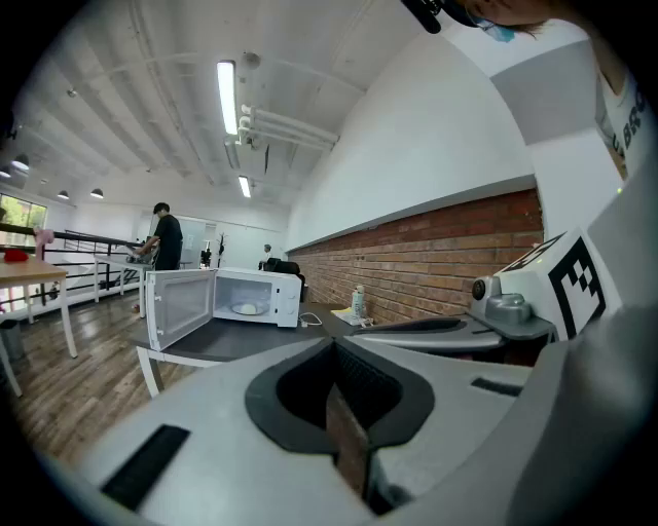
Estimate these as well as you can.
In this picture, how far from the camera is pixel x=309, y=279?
approximately 245.4 cm

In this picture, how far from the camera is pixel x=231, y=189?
approximately 439.6 cm

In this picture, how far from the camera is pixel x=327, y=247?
approximately 195.7 cm

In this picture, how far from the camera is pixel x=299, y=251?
approximately 342.4 cm

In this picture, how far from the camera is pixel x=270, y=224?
approximately 486.4 cm

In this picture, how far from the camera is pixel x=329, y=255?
approximately 187.1 cm

